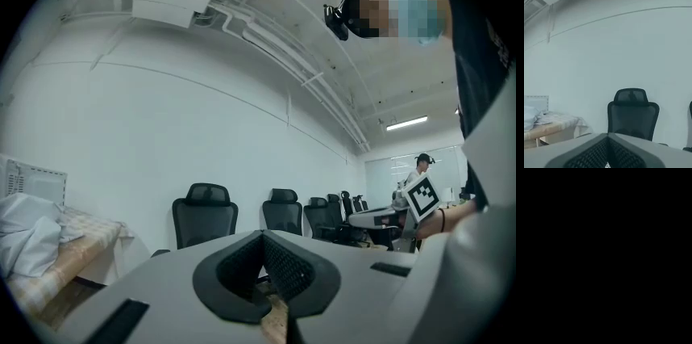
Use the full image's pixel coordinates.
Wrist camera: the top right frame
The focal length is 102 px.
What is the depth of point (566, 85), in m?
1.437
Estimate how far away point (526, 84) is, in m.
1.925
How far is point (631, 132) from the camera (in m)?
0.882
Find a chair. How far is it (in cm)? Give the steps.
Pixel: (633, 112)
Opposite edges: (608, 106), (657, 117)
Apparent span = sqrt((657 - 608)^2 + (117 - 106)^2) = 50 px
Real span ≈ 50.5 cm
Distance from the camera = focal length * real span / apparent span = 102 * 50.5 / 50 = 103.0 cm
